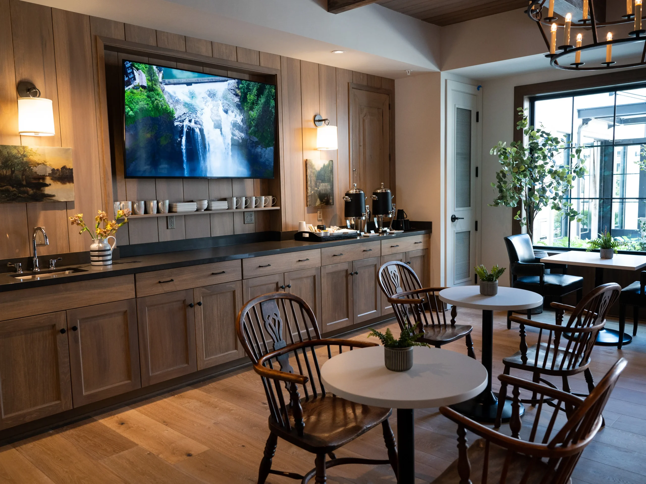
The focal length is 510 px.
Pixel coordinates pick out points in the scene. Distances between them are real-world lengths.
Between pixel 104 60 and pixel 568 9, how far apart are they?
12.0 ft

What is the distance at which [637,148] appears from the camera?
5305mm

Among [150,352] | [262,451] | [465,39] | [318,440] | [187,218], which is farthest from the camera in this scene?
[465,39]

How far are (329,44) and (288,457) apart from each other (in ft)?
10.8

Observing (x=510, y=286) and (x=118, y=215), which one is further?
(x=510, y=286)

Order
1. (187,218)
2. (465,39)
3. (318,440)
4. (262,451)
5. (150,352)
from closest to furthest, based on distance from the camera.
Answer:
(318,440) → (262,451) → (150,352) → (187,218) → (465,39)

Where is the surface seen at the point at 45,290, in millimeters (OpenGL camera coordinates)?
(-1574, -274, -2885)

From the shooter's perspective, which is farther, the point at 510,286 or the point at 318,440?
the point at 510,286

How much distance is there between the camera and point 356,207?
510 centimetres

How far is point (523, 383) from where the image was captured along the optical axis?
1.79 meters

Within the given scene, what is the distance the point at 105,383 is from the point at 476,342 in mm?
2994

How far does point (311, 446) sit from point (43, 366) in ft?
6.22

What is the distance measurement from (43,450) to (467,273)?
4781 mm

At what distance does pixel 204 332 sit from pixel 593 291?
2533mm

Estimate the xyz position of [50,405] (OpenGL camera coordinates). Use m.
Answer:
(-1.59, -0.96, -2.96)

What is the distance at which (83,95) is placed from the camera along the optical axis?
11.3 ft

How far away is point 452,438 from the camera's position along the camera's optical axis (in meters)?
2.80

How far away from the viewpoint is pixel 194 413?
322 cm

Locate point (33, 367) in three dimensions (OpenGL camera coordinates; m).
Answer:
(-1.65, -0.71, -2.90)

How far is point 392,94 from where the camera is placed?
19.5ft

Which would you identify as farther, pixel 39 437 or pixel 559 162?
pixel 559 162

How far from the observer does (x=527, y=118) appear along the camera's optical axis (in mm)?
5895

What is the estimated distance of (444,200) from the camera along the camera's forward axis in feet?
18.7
